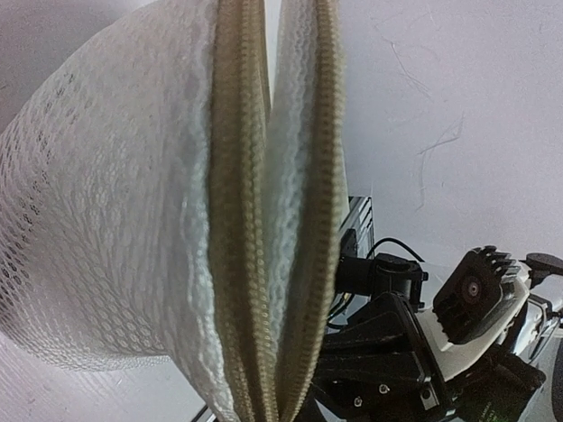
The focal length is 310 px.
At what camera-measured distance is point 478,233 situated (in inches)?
21.45

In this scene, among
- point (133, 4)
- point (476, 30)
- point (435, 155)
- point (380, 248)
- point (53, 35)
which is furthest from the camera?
point (380, 248)

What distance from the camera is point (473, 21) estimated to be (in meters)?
0.370

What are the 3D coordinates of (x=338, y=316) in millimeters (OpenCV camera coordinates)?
(97, 179, 496)

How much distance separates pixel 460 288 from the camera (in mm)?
147

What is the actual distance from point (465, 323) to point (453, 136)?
1.469 feet

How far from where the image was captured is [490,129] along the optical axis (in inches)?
17.53

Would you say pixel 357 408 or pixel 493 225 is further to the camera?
pixel 493 225

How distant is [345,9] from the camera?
451 mm

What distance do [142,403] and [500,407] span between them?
0.921 feet

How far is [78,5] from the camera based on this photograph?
141mm

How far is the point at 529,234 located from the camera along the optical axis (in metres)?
0.489

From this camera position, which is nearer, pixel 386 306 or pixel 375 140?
pixel 386 306

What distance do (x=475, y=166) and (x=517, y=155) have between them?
0.288ft

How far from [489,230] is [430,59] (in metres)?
0.353

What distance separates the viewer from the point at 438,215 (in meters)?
0.571

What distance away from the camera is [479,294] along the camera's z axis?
5.25 inches

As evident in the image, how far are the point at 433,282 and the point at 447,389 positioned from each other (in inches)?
11.42

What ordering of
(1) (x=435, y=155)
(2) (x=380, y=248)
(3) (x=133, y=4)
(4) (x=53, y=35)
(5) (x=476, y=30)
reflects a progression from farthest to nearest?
(2) (x=380, y=248) → (1) (x=435, y=155) → (5) (x=476, y=30) → (3) (x=133, y=4) → (4) (x=53, y=35)

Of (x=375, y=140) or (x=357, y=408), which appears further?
(x=375, y=140)

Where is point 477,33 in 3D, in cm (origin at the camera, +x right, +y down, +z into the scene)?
(32.7, -28.9, 37.8)

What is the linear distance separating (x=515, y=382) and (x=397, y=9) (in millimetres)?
534

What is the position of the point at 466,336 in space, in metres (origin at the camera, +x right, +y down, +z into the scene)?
(0.100, 0.069, 0.138)
